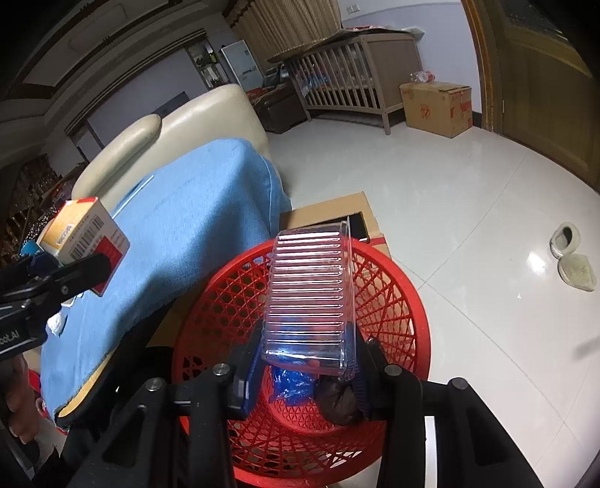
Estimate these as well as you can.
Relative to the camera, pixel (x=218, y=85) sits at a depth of 3.30 meters.
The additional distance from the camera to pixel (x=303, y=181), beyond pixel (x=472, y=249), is 0.72 meters.
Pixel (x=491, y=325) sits 0.54 meters from the camera.
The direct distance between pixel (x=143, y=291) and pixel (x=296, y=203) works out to 1.17 meters.
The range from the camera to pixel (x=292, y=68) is 1.74 meters.
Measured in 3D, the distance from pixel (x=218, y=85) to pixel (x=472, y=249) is 4.91 meters.
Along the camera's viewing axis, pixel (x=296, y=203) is 1.31 meters out.
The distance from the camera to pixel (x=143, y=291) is 0.22 meters.
